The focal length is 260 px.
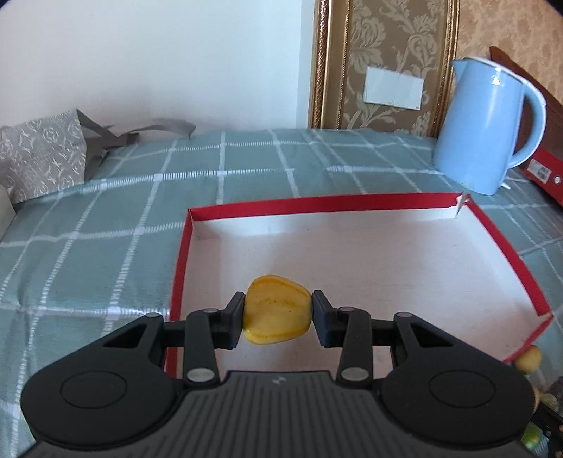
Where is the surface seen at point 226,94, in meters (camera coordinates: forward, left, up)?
(0.577, 0.129, 0.345)

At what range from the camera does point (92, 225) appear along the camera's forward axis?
25.8 centimetres

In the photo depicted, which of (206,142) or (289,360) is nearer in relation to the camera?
(289,360)

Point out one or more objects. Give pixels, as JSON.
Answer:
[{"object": "red cardboard tray", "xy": [507, 254]}]

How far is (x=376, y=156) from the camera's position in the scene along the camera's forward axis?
1.402 feet

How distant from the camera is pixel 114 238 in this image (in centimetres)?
24.5

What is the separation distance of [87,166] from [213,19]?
0.439 m

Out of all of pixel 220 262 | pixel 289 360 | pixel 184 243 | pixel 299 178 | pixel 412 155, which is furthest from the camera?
pixel 412 155

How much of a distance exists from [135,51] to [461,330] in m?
0.774

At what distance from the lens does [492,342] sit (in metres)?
0.159

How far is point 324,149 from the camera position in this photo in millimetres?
429

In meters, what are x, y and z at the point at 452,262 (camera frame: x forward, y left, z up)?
(0.230, -0.181, -0.029)

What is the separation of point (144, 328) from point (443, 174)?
1.615ft

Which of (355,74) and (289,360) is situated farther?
(355,74)

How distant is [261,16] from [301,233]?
1.825 feet

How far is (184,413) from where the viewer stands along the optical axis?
0.045m

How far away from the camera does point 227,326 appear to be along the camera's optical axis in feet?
0.328

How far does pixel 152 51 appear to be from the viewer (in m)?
0.462
